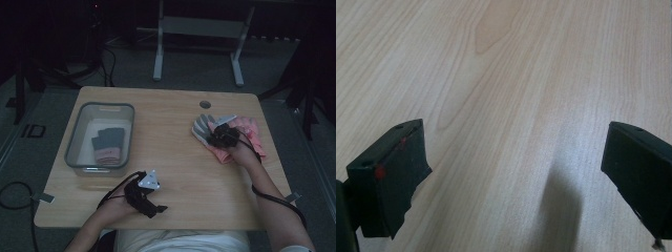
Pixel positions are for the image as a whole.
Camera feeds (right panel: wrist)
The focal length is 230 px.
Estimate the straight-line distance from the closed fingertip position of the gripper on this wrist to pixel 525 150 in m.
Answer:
0.01

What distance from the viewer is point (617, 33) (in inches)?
6.75

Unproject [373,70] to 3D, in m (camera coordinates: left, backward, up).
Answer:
(0.079, -0.134, 0.034)

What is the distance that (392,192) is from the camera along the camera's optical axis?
0.07 meters

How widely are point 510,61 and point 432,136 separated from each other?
69mm

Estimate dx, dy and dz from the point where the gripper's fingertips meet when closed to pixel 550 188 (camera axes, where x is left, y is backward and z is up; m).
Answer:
(-0.019, 0.000, -0.023)

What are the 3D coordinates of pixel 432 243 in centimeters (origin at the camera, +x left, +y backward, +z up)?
(3.1, -9.8, -5.1)

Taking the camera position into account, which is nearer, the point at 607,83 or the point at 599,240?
the point at 599,240

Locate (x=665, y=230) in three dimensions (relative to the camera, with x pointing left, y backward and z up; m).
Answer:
(-0.048, -0.069, -0.031)

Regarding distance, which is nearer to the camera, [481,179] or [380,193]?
[380,193]

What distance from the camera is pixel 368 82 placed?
5.11 inches

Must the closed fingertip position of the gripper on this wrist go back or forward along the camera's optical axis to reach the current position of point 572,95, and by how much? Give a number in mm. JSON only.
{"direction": "forward", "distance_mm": 27}

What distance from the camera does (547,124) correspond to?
0.13 meters

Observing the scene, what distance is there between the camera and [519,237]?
103 millimetres

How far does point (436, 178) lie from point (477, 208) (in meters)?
0.03

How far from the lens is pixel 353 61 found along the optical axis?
135 millimetres

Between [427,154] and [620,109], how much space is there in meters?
0.12

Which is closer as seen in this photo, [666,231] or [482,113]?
[666,231]

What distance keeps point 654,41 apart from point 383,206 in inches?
7.88

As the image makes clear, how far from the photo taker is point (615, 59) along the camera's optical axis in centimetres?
15.9

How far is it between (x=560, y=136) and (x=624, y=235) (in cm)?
5.5

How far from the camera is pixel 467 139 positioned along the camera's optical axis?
12.1cm

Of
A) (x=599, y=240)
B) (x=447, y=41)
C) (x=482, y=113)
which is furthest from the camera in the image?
(x=447, y=41)

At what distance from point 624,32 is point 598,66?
44mm

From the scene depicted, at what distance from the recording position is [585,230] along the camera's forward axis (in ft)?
0.35

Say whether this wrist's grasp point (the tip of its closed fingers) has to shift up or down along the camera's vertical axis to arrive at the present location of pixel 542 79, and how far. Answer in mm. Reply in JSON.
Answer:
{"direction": "up", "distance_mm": 37}

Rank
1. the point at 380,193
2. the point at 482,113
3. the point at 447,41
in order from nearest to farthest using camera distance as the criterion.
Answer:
the point at 380,193 → the point at 482,113 → the point at 447,41
